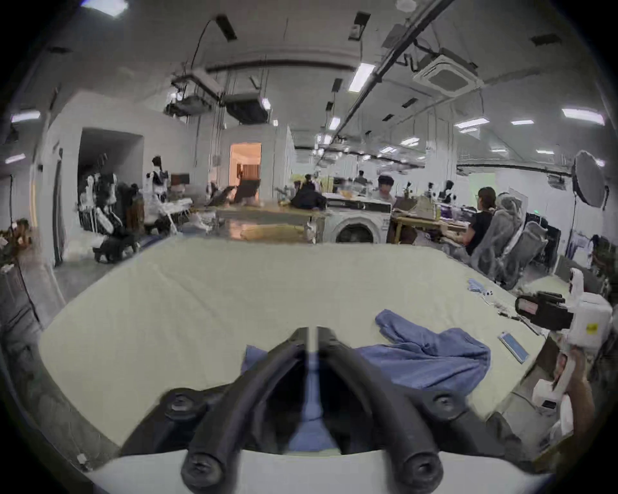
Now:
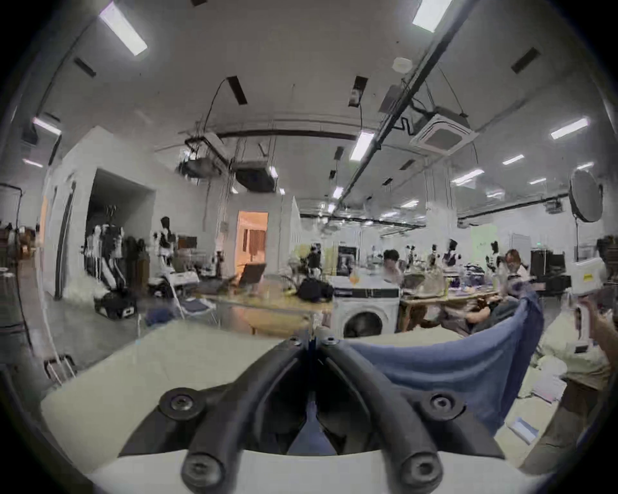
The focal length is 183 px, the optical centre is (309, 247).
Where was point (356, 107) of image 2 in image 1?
[356, 41]
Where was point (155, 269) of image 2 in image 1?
[151, 208]
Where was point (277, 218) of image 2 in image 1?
[271, 149]
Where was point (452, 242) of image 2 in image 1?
[449, 182]
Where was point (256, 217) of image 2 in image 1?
[249, 149]
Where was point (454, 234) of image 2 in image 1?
[453, 177]
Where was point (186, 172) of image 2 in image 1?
[174, 112]
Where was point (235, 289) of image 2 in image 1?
[231, 202]
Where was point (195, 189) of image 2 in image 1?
[185, 127]
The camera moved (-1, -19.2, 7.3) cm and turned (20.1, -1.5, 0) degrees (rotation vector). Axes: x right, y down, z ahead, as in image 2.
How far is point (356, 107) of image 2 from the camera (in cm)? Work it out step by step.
Match in image 1: (356, 41)
Lens distortion: too large to triangulate
Depth ≈ 419.3 cm
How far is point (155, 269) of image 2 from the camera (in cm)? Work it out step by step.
Match in image 1: (151, 208)
Lens distortion: too large to triangulate
Depth ≈ 361.1 cm
